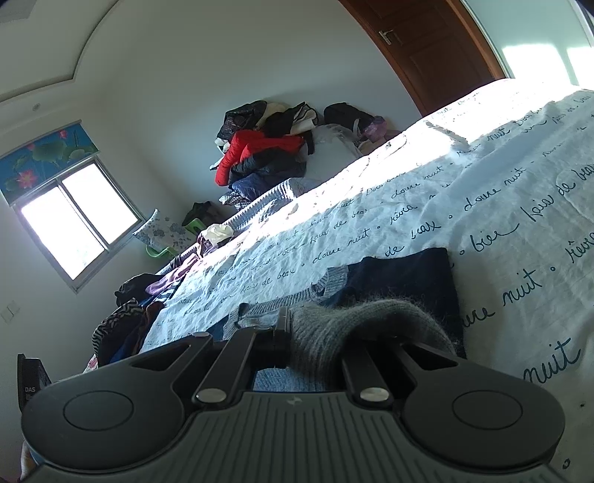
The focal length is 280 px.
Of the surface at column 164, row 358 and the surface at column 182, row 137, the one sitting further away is the surface at column 182, row 137.
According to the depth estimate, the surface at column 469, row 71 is one hundred sixty-eight centimetres from the camera.
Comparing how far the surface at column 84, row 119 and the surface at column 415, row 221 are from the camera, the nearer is the surface at column 415, row 221.
